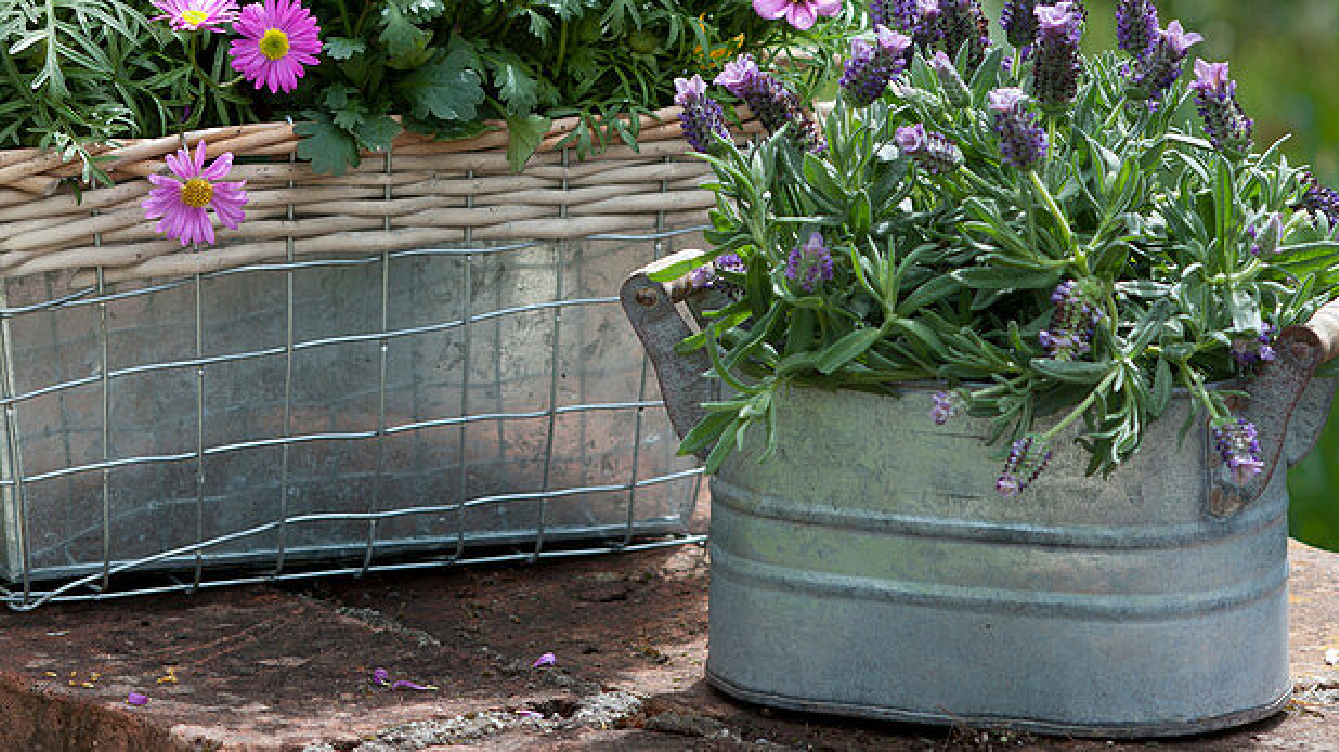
**How far back from the lens is the wicker basket located at 219,349 (meters)?**
~1.31 metres

**How long would a straight line from the galvanized oval tub located at 989,566 to the woven wicker rim located at 276,215 be (meters)?**
~0.29 metres

